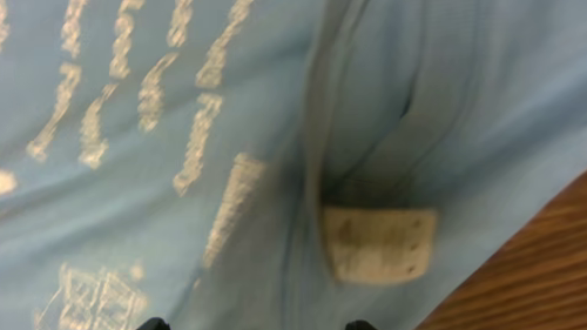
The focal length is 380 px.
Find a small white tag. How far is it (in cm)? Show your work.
Location: (378, 238)
Edges: (327, 245), (431, 248)
Size in pixels = sqrt((431 - 327)**2 + (248 - 245)**2) = 104 px
Physical size ~ 3.7 cm
Distance = focal length * physical size / size in pixels = 380 * 3.7 / 104 = 13.5 cm
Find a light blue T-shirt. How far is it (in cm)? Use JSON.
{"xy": [133, 129], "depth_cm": 14.7}
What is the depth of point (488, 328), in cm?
13.8
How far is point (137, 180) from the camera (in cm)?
15.0
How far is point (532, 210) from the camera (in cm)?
12.8
